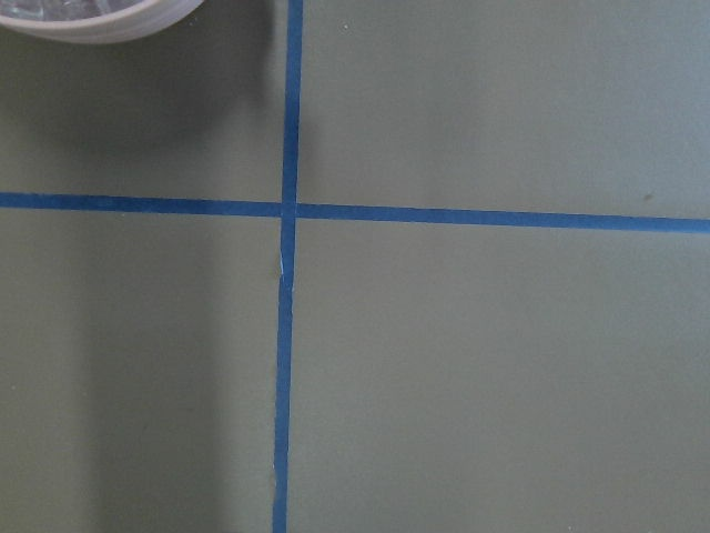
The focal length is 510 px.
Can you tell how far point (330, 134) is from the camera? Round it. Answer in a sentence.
As far as I can tell, point (330, 134) is 34 centimetres from the camera.

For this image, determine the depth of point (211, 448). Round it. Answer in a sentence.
The camera sees point (211, 448) at a depth of 35 centimetres.

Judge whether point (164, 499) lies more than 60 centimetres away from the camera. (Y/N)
N

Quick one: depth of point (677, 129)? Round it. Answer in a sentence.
Point (677, 129) is at a depth of 36 centimetres.

